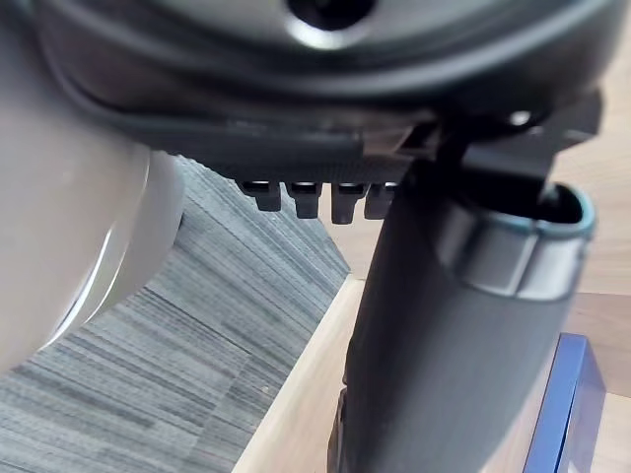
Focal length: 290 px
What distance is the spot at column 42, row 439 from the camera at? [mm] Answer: 446
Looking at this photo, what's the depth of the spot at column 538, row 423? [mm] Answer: 450
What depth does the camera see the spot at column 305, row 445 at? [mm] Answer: 661
